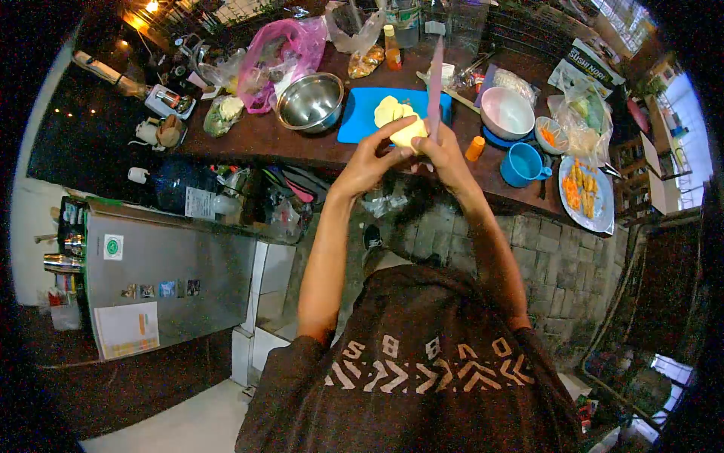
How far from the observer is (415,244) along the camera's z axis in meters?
1.44

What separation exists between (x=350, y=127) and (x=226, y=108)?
49.8 centimetres

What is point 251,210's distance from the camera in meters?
1.25

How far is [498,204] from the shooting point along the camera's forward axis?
4.655 ft

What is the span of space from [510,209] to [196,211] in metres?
2.00

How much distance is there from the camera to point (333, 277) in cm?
37.8

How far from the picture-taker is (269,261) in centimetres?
129.1

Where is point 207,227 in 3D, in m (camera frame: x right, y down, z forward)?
(-0.870, -0.035, 1.069)

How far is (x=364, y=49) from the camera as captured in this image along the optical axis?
54.5 centimetres

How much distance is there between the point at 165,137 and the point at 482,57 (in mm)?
1404

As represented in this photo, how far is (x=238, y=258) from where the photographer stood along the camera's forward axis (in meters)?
1.17

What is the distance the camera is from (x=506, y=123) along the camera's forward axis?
19.12 inches

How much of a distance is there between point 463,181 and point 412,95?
0.41m

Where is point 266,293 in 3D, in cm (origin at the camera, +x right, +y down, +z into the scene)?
(-58.9, 35.4, 126.5)

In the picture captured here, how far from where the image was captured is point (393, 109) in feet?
1.74

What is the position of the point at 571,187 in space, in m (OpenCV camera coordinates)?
(0.584, -0.131, 0.450)
